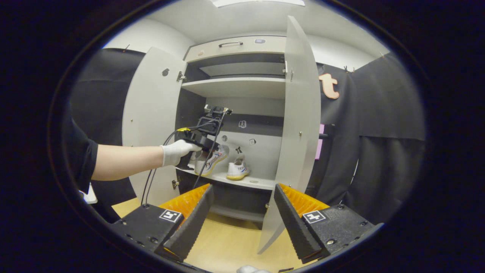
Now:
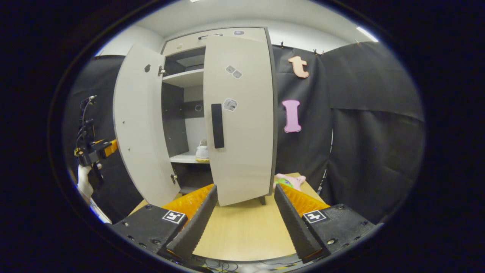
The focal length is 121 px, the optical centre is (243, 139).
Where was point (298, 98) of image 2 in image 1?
[326, 122]
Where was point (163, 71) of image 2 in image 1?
[183, 77]
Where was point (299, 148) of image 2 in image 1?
[319, 176]
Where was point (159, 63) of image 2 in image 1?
[180, 68]
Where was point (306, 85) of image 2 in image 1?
[336, 107]
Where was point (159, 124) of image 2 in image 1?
[171, 130]
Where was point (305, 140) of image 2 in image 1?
[328, 169]
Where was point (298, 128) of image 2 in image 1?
[322, 154]
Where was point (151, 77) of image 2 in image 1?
[169, 81]
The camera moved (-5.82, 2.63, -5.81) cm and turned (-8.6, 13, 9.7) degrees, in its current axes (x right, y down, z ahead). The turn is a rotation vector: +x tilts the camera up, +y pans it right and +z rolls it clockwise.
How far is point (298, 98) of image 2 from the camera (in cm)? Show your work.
Match in image 1: (326, 122)
Lens distortion: too large to triangulate
Depth by eye ≈ 92.9 cm
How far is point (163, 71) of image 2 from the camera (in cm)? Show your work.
Match in image 1: (183, 77)
Lens distortion: too large to triangulate
Depth by eye ≈ 38.6 cm
